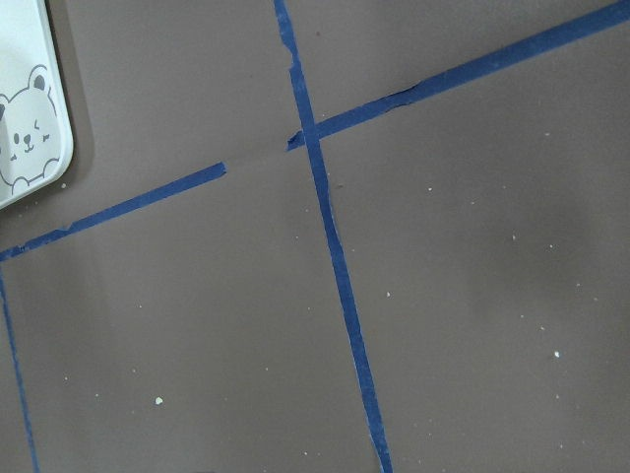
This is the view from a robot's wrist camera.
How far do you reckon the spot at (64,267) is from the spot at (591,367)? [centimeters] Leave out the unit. 41.9
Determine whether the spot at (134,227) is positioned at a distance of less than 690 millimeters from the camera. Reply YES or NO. YES
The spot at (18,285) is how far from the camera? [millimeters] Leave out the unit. 461
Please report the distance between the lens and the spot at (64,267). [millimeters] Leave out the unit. 420
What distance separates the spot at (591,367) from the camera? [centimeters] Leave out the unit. 22.0
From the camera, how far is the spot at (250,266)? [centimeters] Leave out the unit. 31.6
